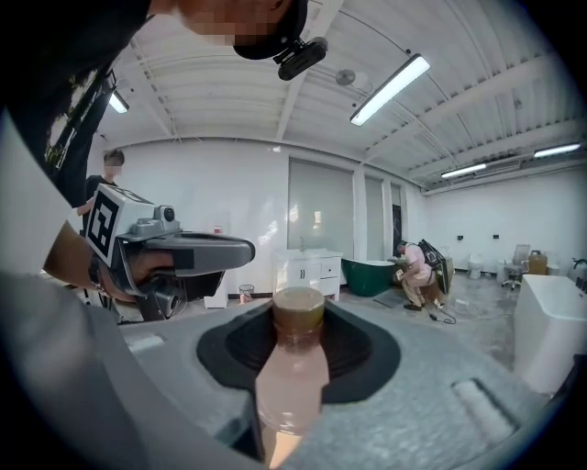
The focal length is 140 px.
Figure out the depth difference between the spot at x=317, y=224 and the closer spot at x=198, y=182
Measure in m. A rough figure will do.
0.8m
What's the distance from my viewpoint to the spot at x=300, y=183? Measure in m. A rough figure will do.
2.8m
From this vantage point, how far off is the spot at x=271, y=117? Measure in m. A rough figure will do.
2.0m
